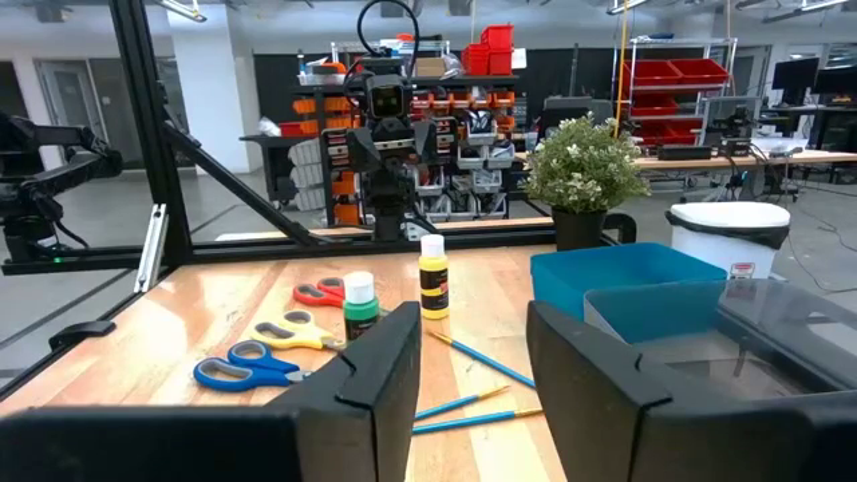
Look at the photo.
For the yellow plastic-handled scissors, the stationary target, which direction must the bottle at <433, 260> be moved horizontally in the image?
left
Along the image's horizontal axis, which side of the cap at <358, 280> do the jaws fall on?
right
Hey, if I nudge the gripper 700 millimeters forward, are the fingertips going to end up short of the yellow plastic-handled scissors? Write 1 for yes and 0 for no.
0
